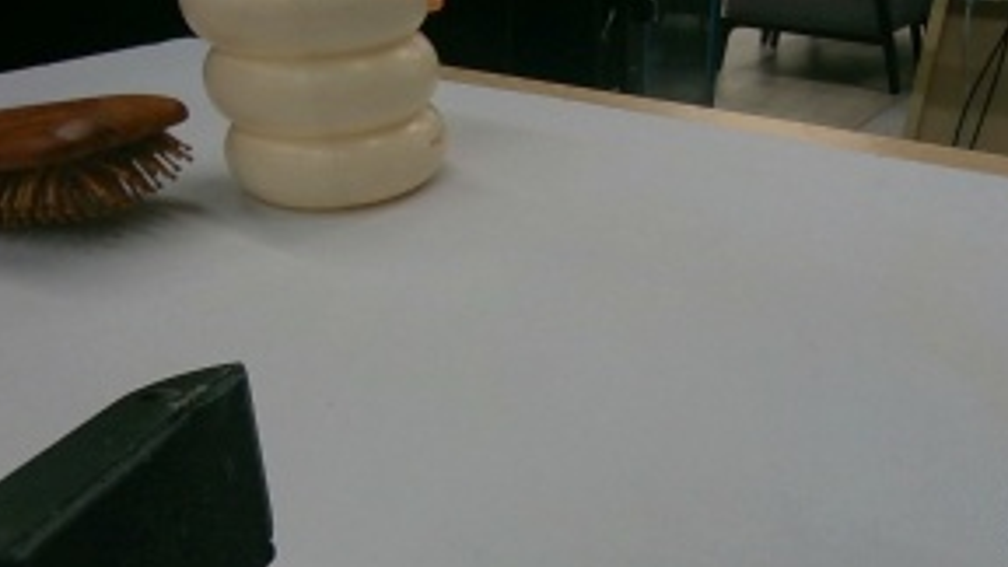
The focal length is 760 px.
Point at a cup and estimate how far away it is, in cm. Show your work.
Location: (316, 92)
Edges: (211, 96), (432, 96)
Apparent size = 432 − 211 = 221 px
Actual size ≈ 9.4 cm
Distance from the camera = focal length × actual size ÷ apparent size = 760 × 9.4 ÷ 221 = 32.3 cm
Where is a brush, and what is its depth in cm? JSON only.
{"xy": [19, 155], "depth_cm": 29.0}
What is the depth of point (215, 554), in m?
0.079
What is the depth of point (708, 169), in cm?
38.9
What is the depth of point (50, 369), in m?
0.245
